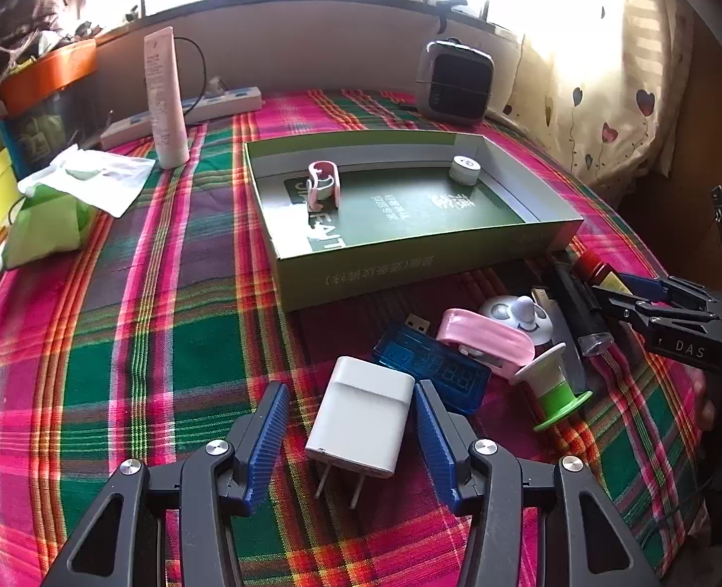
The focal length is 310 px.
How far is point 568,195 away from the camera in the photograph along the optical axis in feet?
1.03

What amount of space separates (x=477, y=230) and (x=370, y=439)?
11.8 centimetres

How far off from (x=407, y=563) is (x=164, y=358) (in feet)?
0.46

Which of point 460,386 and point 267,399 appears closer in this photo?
point 267,399

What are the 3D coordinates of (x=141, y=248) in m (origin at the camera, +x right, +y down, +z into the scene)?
(-0.151, -0.033, 0.170)

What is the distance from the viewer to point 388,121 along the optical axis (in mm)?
364

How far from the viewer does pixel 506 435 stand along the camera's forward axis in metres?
0.12

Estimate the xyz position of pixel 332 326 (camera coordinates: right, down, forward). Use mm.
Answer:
(-14, 16, 148)

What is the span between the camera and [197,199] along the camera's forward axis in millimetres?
208

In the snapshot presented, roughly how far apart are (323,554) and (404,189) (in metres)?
0.24

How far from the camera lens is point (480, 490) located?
6.1cm

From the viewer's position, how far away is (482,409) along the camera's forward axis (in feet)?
0.42

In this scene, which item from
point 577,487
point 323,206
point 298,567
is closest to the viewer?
point 577,487

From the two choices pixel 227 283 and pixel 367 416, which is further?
pixel 227 283

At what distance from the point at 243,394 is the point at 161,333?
0.194ft

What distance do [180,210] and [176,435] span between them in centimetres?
17.0

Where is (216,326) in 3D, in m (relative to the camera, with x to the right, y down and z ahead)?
(-0.072, 0.016, 0.140)

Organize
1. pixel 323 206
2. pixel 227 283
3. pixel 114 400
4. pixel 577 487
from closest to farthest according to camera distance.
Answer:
1. pixel 577 487
2. pixel 114 400
3. pixel 227 283
4. pixel 323 206

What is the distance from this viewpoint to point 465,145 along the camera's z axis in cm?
28.2

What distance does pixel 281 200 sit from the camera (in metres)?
0.21

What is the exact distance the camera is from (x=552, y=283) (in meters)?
0.18

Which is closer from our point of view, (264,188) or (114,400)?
(114,400)

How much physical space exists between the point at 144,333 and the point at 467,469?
6.23 inches
